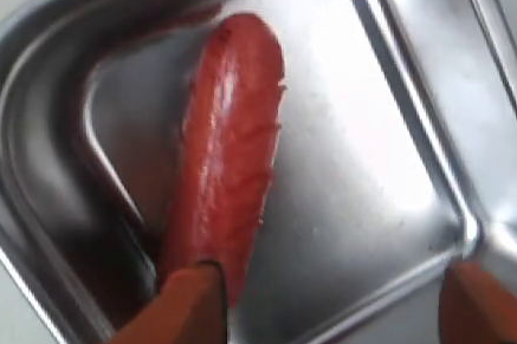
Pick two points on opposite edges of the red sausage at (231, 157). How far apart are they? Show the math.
Physical span: about 2.7 cm
Endpoints: (183, 149), (271, 165)
Span in pixels = sqrt((271 - 183)^2 + (165 - 149)^2) = 89 px
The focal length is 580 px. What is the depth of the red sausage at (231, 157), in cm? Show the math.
Depth = focal length * physical span / span in pixels = 580 * 2.7 / 89 = 17.6 cm
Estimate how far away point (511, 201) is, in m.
0.194
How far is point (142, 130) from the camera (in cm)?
18.1
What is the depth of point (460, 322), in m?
0.105
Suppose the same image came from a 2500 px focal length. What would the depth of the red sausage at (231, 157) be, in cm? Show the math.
Depth = focal length * physical span / span in pixels = 2500 * 2.7 / 89 = 75.8 cm
